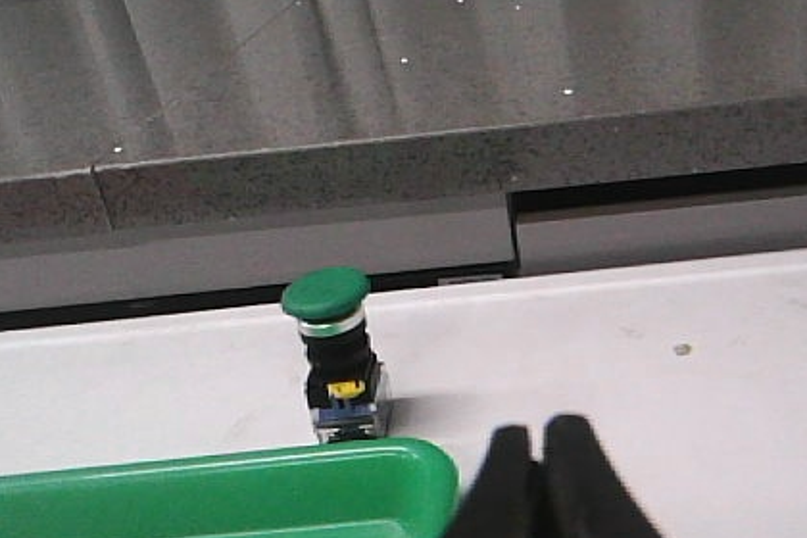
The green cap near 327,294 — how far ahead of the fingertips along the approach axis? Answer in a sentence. Measured along the approach axis, the fingertips are short of the green cap near 327,294 by 0.268 m.
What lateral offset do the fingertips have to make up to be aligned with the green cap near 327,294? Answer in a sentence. The side-to-side move that centers the gripper on the green cap near 327,294 is 0.092 m left.
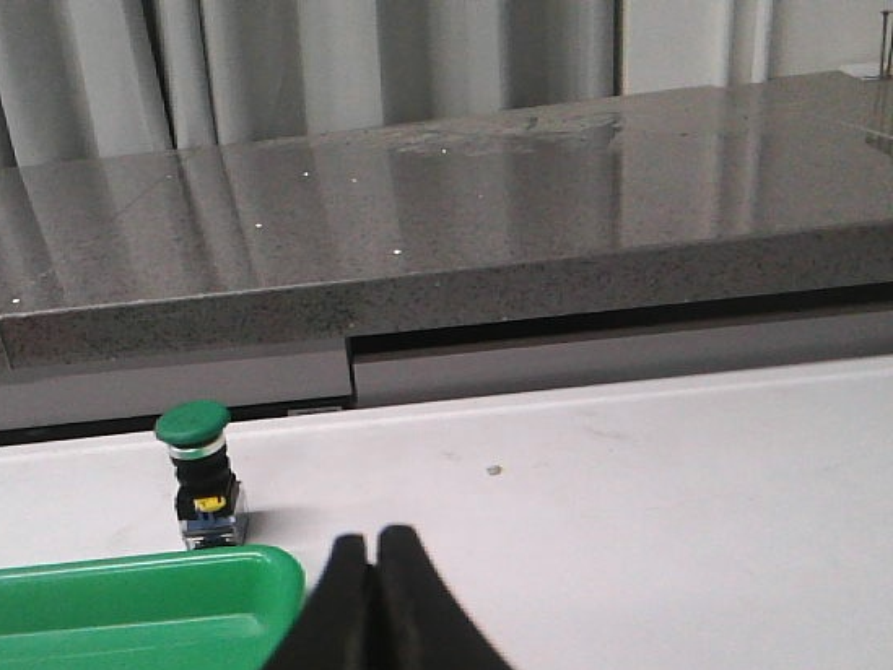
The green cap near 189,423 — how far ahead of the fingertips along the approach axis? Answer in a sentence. Measured along the approach axis, the fingertips are short of the green cap near 189,423 by 0.272 m.
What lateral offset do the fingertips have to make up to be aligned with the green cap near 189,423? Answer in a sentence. The side-to-side move that centers the gripper on the green cap near 189,423 is 0.095 m left.
